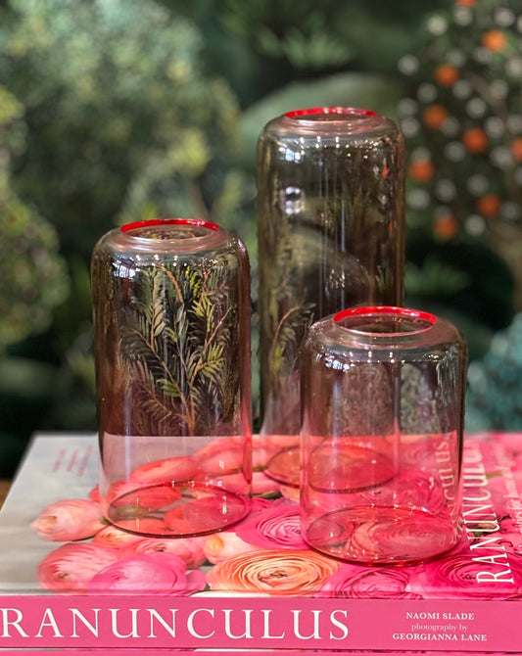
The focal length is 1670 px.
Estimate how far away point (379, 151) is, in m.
0.792
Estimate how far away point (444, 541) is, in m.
0.741
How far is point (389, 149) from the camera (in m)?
0.795
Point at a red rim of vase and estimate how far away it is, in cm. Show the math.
Pixel: (387, 311)
Endpoints: (334, 314), (436, 317)
Size in the image = √((436 - 334)² + (317 - 314)²) = 102 px
Real size ≈ 4.6 cm
Distance = focal length · real size / size in the image = 1670 · 4.6 / 102 = 75.3 cm
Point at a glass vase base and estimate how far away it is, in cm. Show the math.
Pixel: (382, 536)
Endpoints: (304, 534), (456, 536)
Size in the image = √((456 - 304)² + (536 - 534)²) = 152 px
Real size ≈ 6.8 cm
Distance = focal length · real size / size in the image = 1670 · 6.8 / 152 = 74.7 cm
